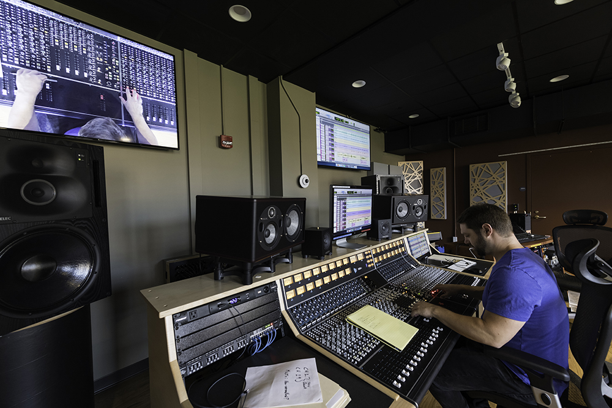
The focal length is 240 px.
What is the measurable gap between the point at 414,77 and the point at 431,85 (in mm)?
379

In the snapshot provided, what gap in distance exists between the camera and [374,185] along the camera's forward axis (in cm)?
316

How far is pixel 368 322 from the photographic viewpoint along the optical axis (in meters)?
1.09

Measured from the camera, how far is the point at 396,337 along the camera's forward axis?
1007 mm

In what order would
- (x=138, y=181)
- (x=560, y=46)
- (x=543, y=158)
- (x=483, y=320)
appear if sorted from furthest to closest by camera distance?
(x=543, y=158) > (x=560, y=46) > (x=138, y=181) > (x=483, y=320)

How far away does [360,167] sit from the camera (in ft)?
11.7

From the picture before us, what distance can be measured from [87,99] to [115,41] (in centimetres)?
48

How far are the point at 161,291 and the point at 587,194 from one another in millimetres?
5694

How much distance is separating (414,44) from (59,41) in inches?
95.1

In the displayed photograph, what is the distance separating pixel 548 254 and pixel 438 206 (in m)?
1.96

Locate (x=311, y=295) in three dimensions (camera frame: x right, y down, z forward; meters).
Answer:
(0.03, 0.47, 1.20)

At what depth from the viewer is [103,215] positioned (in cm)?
108

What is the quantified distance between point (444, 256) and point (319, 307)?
5.90ft

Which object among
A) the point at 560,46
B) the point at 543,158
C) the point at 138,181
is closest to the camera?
the point at 138,181

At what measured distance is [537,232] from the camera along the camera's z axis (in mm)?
4066

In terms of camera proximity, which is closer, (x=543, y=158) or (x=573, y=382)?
(x=573, y=382)

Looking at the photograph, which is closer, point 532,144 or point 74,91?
point 74,91

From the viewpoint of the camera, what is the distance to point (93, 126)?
154 cm

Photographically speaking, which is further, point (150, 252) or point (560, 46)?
point (560, 46)

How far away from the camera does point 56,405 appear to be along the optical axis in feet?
3.30

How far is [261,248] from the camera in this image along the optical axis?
1.01 m

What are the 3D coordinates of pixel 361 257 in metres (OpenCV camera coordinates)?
(0.38, 0.36, 1.60)

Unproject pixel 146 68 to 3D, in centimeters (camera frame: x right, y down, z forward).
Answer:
(-120, -102, 177)
